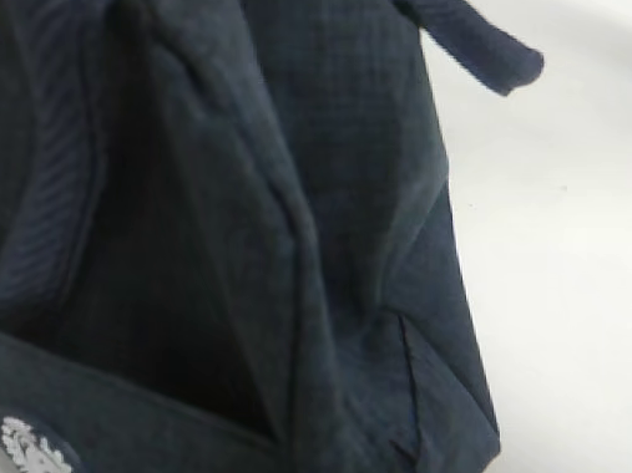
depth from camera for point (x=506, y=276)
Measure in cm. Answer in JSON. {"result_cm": 30.3}
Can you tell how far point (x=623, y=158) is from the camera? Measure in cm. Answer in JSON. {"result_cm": 36.4}
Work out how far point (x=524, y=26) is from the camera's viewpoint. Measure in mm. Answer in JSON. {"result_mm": 441}
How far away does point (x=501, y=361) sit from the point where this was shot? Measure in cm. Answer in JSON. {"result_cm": 27.4}
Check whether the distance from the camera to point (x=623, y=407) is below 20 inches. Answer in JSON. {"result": true}
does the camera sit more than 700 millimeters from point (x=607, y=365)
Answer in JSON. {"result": false}
